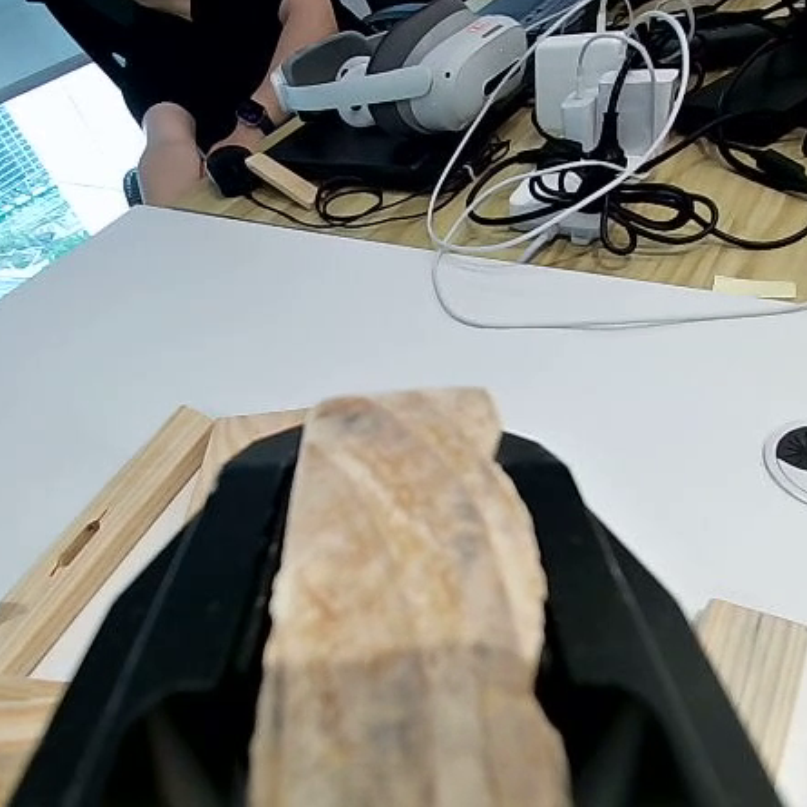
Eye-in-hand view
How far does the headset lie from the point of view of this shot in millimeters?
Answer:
516 millimetres
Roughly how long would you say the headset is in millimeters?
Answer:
226 millimetres
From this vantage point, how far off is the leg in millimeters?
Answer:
778 millimetres
